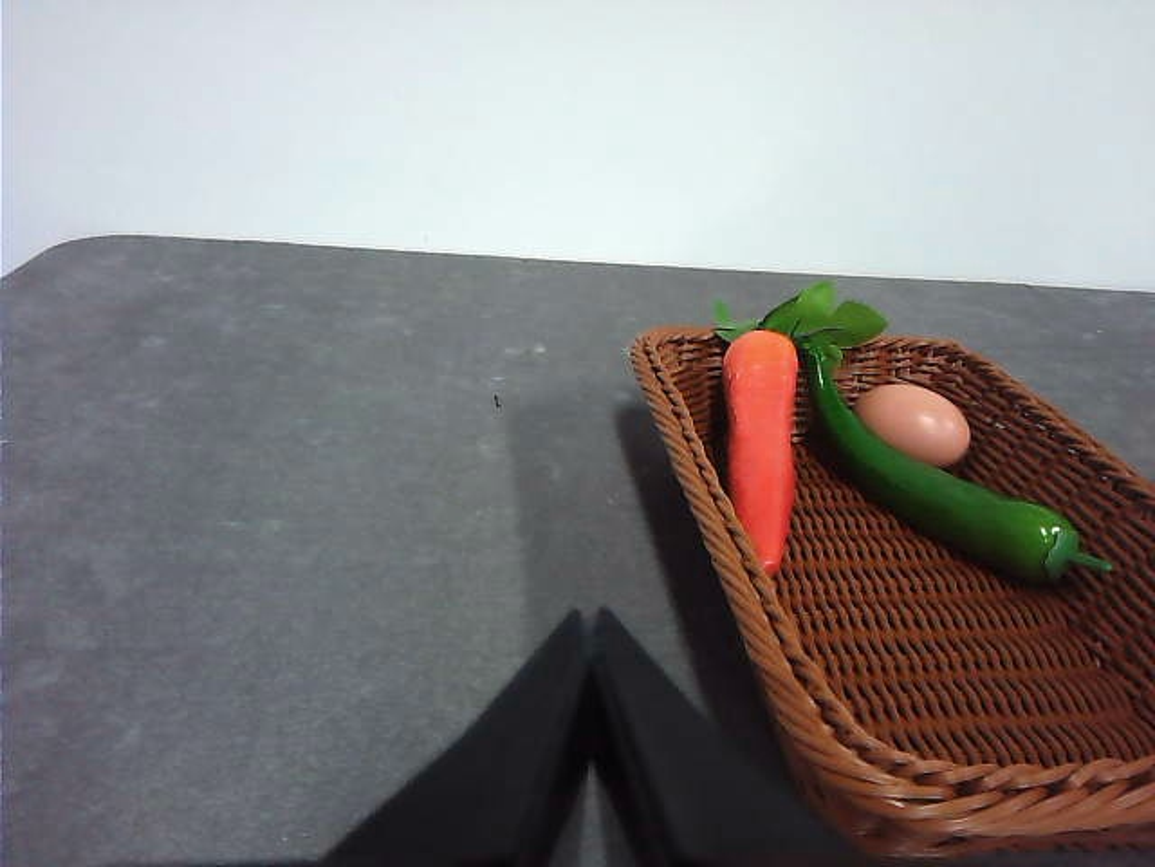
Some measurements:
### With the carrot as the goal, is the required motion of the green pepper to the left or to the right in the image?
left

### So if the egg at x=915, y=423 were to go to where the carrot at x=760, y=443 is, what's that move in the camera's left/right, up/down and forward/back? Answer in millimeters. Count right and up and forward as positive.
[-86, -9, -43]

